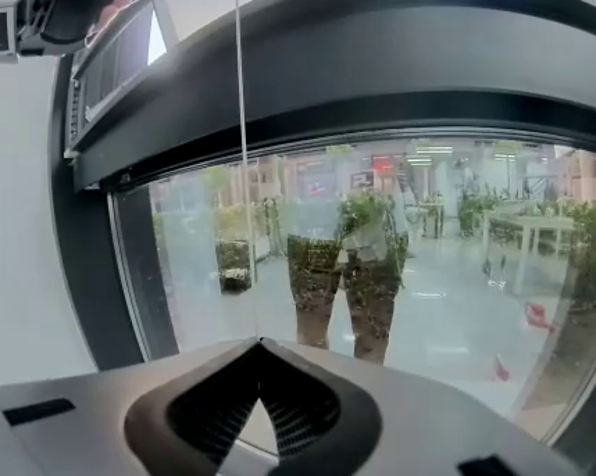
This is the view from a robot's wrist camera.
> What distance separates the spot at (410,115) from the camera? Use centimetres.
14.1 cm
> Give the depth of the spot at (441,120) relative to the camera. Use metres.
0.140 m
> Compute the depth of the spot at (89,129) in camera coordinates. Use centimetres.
18.4 cm
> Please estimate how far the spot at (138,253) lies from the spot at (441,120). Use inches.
22.3 in
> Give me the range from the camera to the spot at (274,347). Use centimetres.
9.7 cm
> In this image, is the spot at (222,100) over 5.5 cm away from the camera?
yes
